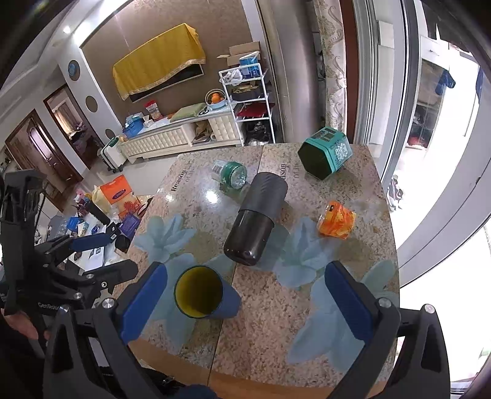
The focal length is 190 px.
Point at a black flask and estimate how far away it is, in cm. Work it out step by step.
Position in the image: (261, 205)
Opposite edges: (237, 261), (276, 174)
Apparent size = sqrt((276 - 237)^2 + (261 - 174)^2) = 95 px
Actual size: about 18.2 cm
Distance = focal length * actual size / apparent size = 190 * 18.2 / 95 = 36.4 cm
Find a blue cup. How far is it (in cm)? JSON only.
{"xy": [202, 294], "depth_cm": 28.1}
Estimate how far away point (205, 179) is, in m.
0.532
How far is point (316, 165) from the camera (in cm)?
40.2
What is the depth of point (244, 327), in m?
0.281
